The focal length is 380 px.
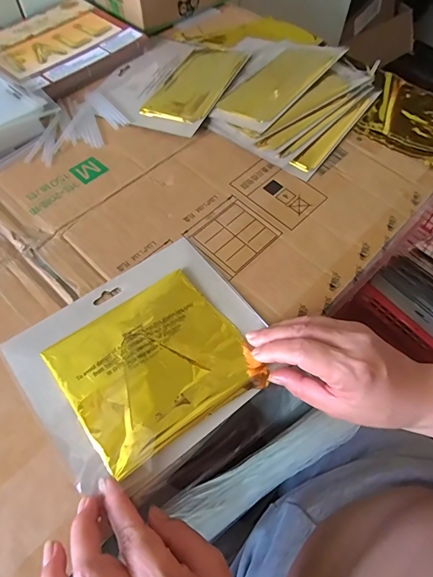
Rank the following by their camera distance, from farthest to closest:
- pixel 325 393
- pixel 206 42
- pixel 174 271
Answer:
pixel 206 42, pixel 174 271, pixel 325 393

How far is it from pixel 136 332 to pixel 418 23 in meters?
2.683

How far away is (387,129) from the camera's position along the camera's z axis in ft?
1.579

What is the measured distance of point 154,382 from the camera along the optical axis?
30.7 centimetres

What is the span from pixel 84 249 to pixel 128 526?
0.808 ft

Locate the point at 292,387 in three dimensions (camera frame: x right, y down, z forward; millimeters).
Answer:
(60, 79, 301)

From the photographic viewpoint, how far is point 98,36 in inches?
21.48

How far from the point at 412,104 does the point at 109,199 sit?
0.415m

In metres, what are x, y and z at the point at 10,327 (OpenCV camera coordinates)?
(-0.181, 0.034, 0.333)

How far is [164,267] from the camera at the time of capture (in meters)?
0.367

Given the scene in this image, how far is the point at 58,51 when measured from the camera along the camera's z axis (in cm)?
52.3

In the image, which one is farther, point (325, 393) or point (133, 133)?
point (133, 133)

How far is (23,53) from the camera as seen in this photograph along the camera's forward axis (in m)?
0.519

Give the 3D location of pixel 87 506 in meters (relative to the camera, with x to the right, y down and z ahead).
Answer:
(-0.087, 0.146, 0.252)

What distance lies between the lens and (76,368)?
1.009 ft

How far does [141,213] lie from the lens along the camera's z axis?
0.401m

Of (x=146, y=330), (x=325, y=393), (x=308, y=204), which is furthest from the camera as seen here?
(x=308, y=204)

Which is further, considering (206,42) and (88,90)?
(206,42)

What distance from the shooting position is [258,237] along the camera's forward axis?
39.2cm

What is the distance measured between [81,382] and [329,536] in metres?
0.246

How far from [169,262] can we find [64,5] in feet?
1.633

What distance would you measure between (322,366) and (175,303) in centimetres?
14.3
